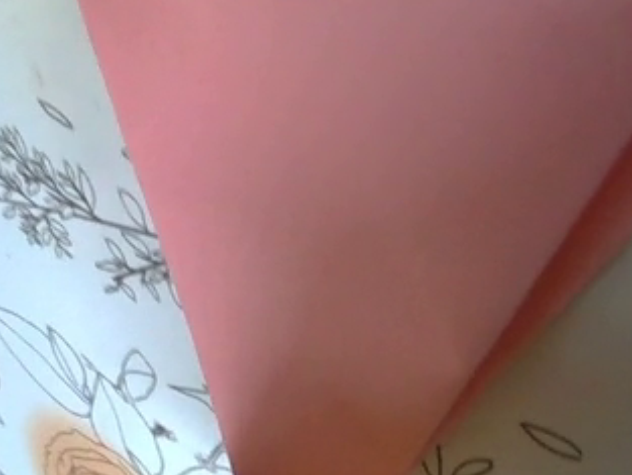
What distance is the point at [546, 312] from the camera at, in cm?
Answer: The point at [546, 312] sits about 6.4 cm away.
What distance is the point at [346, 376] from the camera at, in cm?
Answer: The point at [346, 376] sits about 7.5 cm away.
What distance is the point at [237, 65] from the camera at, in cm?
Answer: The point at [237, 65] sits about 6.8 cm away.
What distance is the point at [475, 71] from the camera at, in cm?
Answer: The point at [475, 71] sits about 5.7 cm away.
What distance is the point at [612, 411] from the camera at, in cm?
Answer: The point at [612, 411] sits about 6.7 cm away.
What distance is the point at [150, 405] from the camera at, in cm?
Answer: The point at [150, 405] sits about 10.8 cm away.
